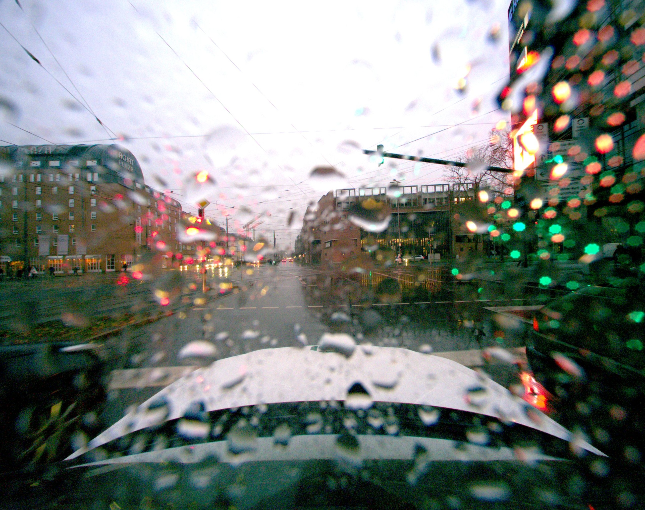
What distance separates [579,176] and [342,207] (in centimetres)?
5654

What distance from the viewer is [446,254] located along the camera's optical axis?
6344cm

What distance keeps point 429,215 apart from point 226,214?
6077 centimetres

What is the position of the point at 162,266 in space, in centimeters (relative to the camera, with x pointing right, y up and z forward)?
(-4836, -372, 7081)

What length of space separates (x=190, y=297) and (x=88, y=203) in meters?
63.6

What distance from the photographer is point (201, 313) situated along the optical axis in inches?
275

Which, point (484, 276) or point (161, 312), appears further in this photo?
point (484, 276)

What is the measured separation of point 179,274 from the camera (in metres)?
9.89

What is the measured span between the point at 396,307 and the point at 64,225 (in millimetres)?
70793

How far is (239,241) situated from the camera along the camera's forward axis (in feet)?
35.1

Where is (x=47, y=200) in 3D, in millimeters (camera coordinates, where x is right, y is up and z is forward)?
(-60069, 11232, 51882)

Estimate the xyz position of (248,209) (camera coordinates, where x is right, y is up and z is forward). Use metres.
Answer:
(-3.49, 1.97, 10.81)

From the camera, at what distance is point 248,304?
7777 mm

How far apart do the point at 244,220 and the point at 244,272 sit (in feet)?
16.3

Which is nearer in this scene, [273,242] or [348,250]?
[273,242]

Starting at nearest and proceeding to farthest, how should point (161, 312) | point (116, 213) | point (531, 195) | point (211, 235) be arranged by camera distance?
point (161, 312)
point (211, 235)
point (531, 195)
point (116, 213)

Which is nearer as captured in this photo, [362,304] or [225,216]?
[362,304]

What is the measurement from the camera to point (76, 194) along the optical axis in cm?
5213

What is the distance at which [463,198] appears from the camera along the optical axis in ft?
98.2

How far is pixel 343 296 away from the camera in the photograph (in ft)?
30.5

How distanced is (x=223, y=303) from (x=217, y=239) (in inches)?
145

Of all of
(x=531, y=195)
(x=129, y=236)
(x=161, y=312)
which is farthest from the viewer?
(x=129, y=236)

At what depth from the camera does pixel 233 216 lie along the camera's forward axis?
1062 centimetres
